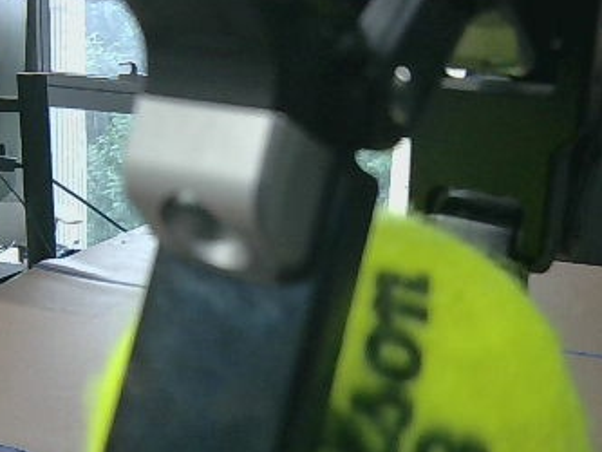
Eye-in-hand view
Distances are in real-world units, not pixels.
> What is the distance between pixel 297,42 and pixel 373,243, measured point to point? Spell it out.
sixty-one millimetres
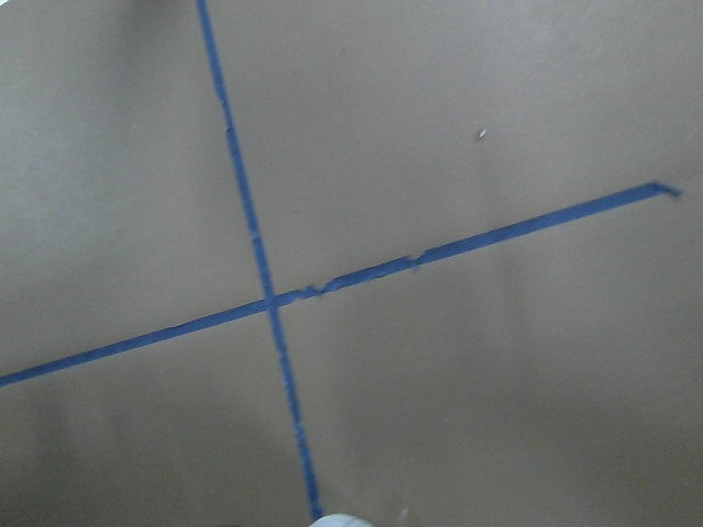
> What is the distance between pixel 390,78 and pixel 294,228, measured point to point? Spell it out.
one hundred forty-seven millimetres
